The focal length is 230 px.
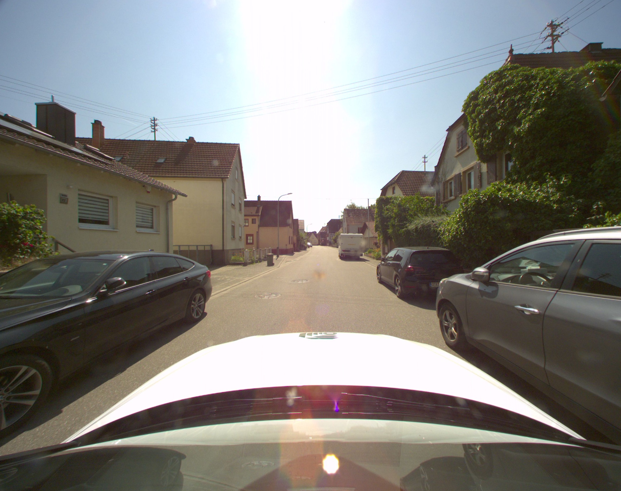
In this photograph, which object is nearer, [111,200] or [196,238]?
[111,200]

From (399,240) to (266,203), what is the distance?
98.5 feet

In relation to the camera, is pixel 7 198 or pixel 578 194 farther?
pixel 7 198

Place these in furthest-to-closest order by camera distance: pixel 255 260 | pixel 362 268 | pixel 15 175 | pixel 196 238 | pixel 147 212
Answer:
pixel 255 260, pixel 196 238, pixel 362 268, pixel 147 212, pixel 15 175

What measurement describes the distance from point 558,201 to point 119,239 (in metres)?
14.5

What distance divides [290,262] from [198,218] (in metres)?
8.49

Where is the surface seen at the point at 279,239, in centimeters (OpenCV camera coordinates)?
(-569, -70, 3732)

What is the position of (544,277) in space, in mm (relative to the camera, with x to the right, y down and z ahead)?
(2014, 289, 2040)

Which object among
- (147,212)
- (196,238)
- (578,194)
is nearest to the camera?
(578,194)

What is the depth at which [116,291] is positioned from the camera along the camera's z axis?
2968mm

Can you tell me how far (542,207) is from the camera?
5.81m

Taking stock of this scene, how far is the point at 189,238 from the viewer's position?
17391mm

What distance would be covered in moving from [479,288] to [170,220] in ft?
44.8

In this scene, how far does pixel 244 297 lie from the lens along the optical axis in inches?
278

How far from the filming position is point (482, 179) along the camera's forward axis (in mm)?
10909

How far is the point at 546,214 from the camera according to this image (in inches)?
225

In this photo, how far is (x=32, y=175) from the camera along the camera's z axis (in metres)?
6.91

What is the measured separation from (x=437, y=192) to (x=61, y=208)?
712 inches

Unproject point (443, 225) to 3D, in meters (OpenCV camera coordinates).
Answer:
(4.91, -0.69, 8.88)

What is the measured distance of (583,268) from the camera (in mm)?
1758

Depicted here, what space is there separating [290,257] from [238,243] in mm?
8703

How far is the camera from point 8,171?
6.55 m

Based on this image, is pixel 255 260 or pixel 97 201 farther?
pixel 255 260
